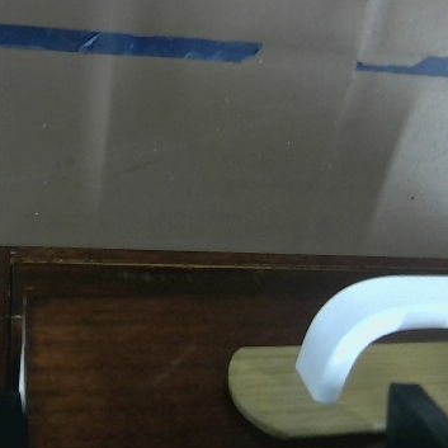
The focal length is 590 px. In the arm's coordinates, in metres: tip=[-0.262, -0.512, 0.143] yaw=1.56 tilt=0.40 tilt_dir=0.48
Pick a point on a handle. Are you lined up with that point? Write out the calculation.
Handle: pixel (372, 309)
Going straight down, the gripper lands at: (121, 174)
Offset right in the picture: about 0.064 m
Offset up in the picture: about 0.002 m
Picture right, in the arm's axes = (cos(yaw), sin(yaw)) = (cos(1.56), sin(1.56)) = (0.011, 1.000)
Picture up, in the arm's axes = (-sin(yaw), cos(yaw)) = (-1.000, 0.011)
Move = offset right * picture right + offset up * picture up = 0.064 * (0.011, 1.000) + 0.002 * (-1.000, 0.011) = (-0.001, 0.064) m
Goal = tip + move = (-0.262, -0.512) + (-0.001, 0.064) = (-0.263, -0.448) m
Length of the move = sqrt((-0.001)^2 + 0.064^2) = 0.064 m
Lined up (within 0.02 m)? 0.064 >= 0.02, so no
